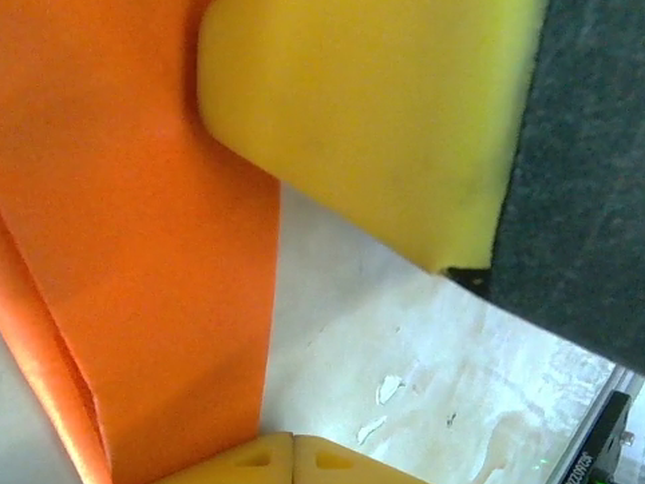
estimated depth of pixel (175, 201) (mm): 64
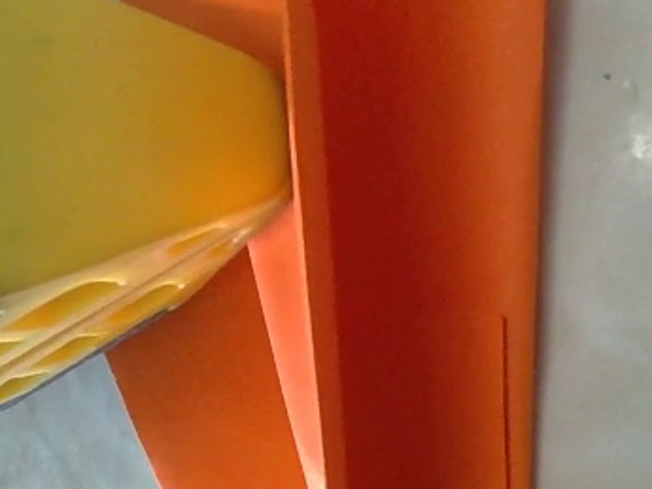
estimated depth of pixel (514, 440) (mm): 79
